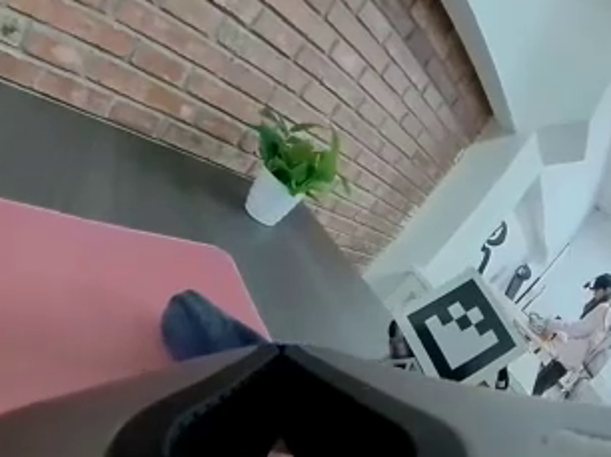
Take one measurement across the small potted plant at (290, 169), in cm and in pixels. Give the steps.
True size ~ 15.1 cm
Edge pixels: (263, 166), (342, 176)
Size in pixels = sqrt((342 - 263)**2 + (176 - 166)**2) = 80 px
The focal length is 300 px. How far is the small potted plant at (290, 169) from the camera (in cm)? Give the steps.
Depth = focal length * true size / size in pixels = 300 * 15.1 / 80 = 56.6 cm
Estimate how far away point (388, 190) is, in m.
1.075
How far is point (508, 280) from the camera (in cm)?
319.8
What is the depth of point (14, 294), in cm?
19.3
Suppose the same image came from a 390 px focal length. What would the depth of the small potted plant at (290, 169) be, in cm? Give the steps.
Depth = focal length * true size / size in pixels = 390 * 15.1 / 80 = 73.6 cm
